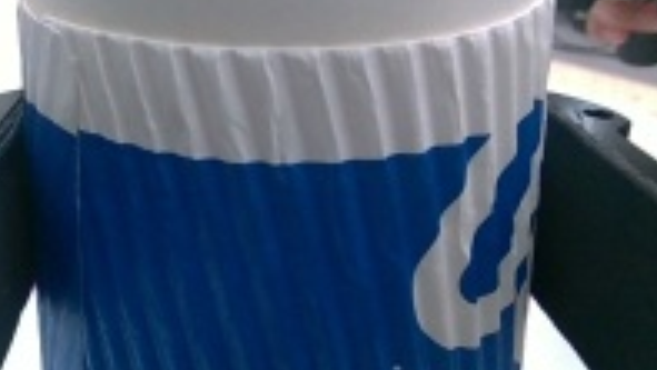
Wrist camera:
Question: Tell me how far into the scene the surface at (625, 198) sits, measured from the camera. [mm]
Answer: Around 84 mm.

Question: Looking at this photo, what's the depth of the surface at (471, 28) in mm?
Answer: About 69 mm from the camera.

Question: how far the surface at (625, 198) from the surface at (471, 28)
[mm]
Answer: Just about 29 mm.

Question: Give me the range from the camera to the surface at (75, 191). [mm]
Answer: Maybe 72 mm.

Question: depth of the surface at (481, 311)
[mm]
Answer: Around 80 mm.

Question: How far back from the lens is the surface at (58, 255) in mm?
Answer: Depth: 79 mm.

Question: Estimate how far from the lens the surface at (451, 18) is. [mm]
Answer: The camera is 67 mm from the surface at (451, 18).

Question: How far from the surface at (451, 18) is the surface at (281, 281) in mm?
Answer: Approximately 29 mm.

